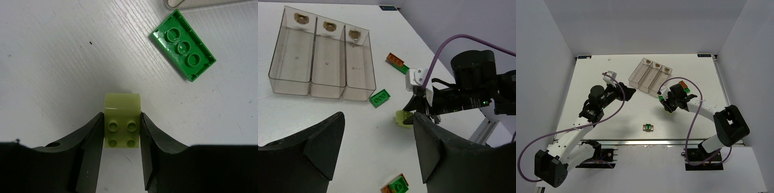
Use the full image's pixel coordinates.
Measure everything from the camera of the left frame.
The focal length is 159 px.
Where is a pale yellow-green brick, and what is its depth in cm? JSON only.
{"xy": [122, 116], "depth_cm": 13.5}
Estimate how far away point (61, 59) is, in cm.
16.0
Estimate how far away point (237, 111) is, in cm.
18.5
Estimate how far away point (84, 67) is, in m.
0.163
